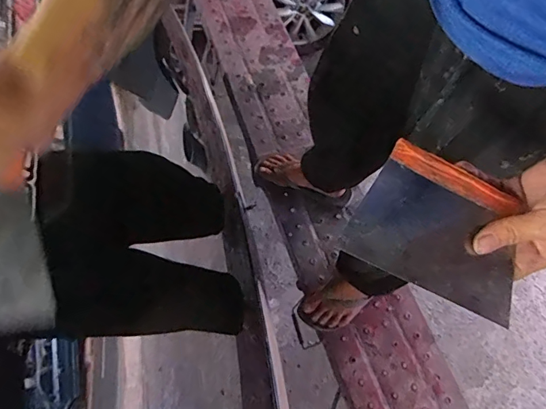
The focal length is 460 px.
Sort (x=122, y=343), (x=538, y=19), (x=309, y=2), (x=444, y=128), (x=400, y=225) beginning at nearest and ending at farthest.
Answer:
1. (x=400, y=225)
2. (x=538, y=19)
3. (x=444, y=128)
4. (x=122, y=343)
5. (x=309, y=2)

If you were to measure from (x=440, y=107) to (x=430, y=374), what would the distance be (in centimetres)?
73.7

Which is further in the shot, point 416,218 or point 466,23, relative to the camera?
point 466,23

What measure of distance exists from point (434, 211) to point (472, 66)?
212 millimetres

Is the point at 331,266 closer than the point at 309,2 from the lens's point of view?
Yes

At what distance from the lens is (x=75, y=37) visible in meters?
0.25

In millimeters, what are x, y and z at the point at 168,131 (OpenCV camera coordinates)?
(-235, -167, 1069)

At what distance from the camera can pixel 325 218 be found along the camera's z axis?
1.19 meters

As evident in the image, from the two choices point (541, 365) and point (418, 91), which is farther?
point (541, 365)

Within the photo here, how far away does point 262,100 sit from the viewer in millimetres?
1377

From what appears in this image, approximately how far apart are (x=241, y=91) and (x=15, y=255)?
1.19m

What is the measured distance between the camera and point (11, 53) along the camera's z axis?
242 millimetres

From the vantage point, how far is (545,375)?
78.97 inches

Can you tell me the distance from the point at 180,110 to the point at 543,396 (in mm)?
1959

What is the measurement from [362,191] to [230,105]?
47.4 centimetres

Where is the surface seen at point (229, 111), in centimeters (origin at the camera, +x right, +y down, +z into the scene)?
(-12.5, -27.4, 136.4)

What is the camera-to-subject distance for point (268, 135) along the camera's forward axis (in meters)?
1.31

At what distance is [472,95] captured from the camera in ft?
1.59

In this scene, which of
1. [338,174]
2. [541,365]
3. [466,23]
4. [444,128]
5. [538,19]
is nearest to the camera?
[538,19]

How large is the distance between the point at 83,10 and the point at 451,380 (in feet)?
3.51

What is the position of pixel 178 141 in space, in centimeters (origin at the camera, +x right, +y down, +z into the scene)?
(-21.6, -14.5, 107.7)

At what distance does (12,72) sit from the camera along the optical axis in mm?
236

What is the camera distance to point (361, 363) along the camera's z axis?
1.03m
